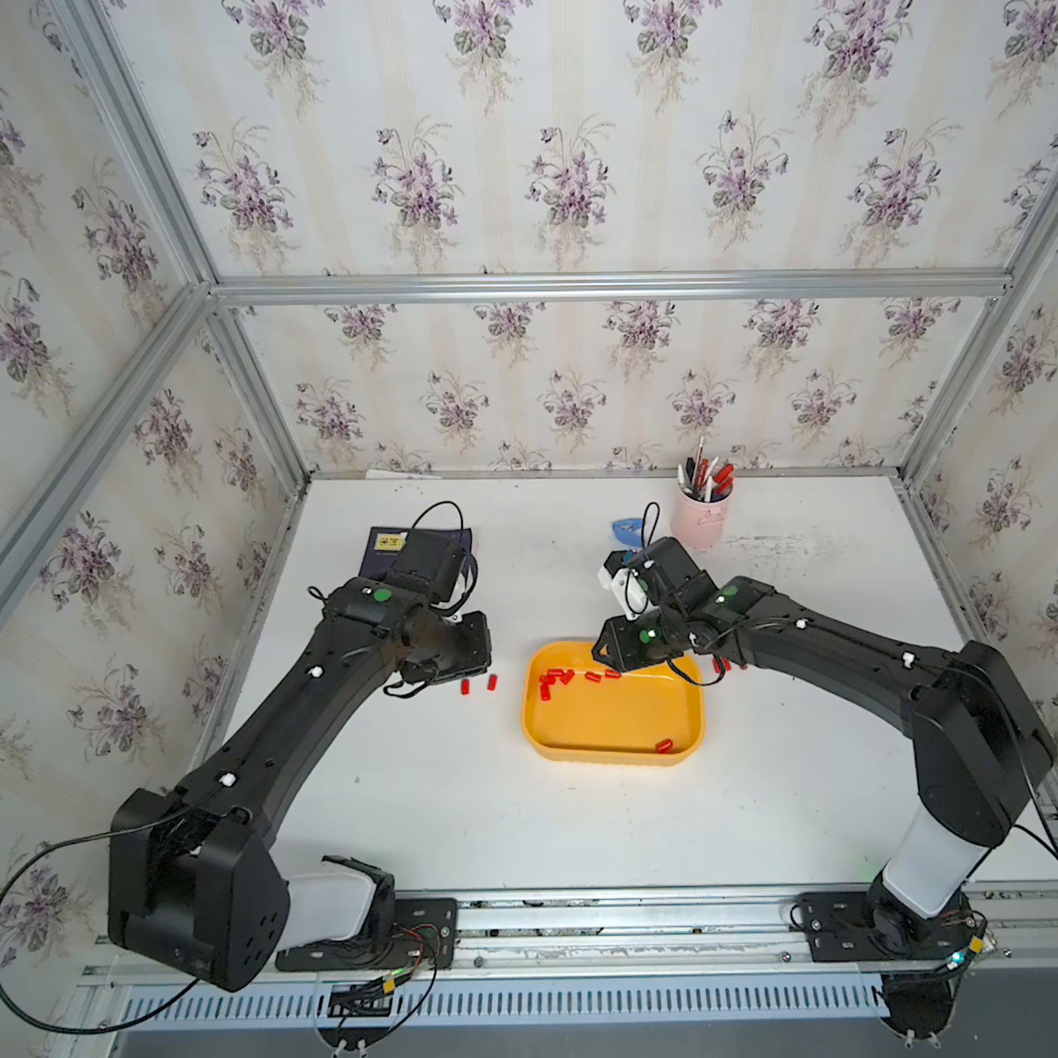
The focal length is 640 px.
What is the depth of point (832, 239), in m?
0.952
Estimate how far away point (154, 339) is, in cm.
84.3
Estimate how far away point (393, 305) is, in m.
1.009
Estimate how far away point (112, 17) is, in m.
0.724
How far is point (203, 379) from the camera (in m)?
0.997
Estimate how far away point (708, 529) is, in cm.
106.5
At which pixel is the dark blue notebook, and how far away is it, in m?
(383, 543), 1.096 m
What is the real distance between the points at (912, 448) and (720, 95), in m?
0.728
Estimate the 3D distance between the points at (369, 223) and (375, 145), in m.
0.106
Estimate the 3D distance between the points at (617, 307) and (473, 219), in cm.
25.4
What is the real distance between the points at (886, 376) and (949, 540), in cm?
32.6
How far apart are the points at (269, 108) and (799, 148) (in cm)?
67.9
